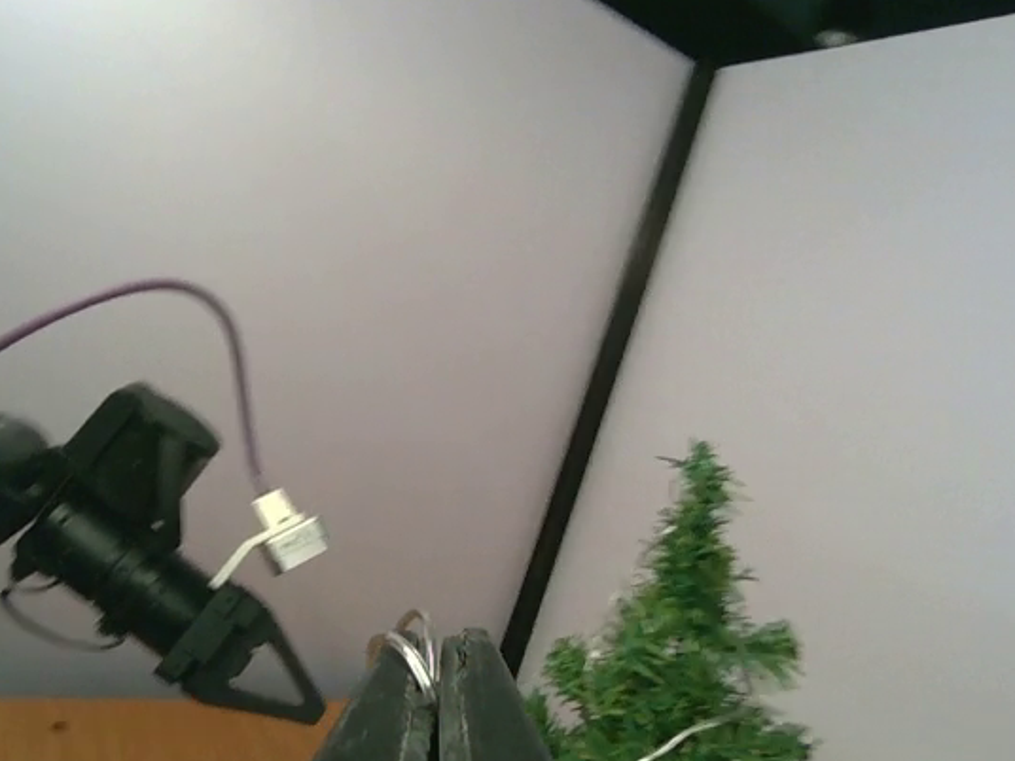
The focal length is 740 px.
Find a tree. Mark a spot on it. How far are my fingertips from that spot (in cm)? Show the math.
Where the fingertips would meet: pixel (444, 659), depth ≈ 9.6 cm
Tree: pixel (675, 671), depth ≈ 39.7 cm
Forward = object depth - fingertip depth = 39.7 - 9.6 = 30.1 cm
Right of the fingertips ≈ 12.9 cm
Down from the fingertips ≈ 10.9 cm
Distance = √(forward² + right² + down²) = √(30.1² + 12.9² + 10.9²) = 34.5 cm
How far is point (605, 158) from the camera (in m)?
0.99
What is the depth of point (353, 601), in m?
0.98
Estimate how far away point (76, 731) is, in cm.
73.0
